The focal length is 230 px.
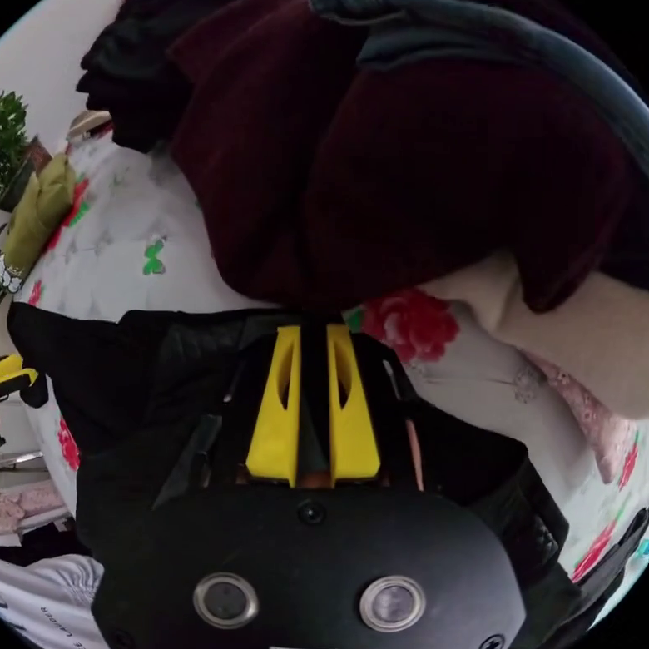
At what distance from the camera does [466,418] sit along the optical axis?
0.543 feet

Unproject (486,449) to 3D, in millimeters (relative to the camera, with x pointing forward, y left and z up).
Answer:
(155, -140, -104)

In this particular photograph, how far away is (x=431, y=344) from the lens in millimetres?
181

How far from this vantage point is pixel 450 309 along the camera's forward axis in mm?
187

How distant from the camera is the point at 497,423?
0.16 m

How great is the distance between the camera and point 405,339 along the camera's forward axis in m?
0.18

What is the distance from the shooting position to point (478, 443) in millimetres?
158

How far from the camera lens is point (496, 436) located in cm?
15.7

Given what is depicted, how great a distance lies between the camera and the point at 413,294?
0.621ft

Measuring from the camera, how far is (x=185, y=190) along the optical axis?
25.1 cm
